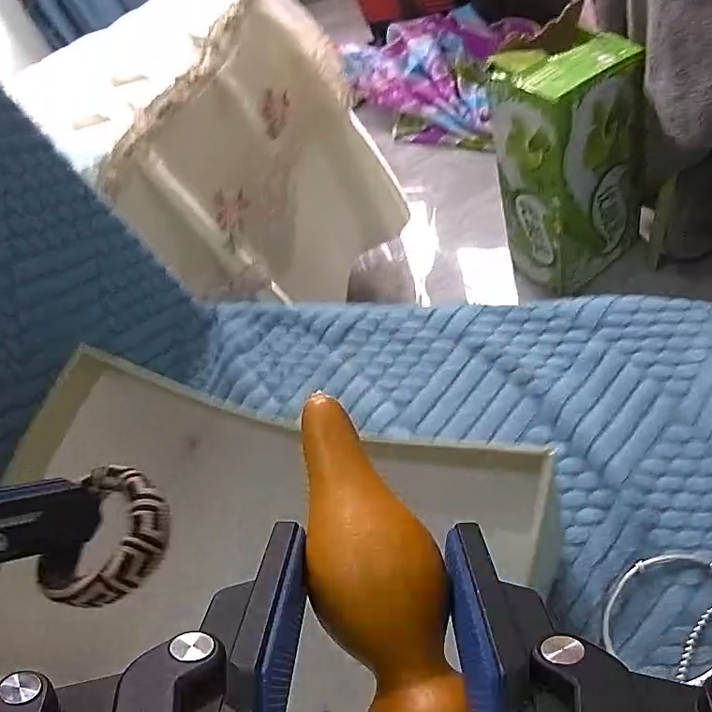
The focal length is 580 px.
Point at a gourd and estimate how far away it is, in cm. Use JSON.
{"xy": [374, 563], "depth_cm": 10.3}
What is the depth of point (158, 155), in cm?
40.7
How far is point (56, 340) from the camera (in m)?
0.29
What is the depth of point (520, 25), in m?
1.09
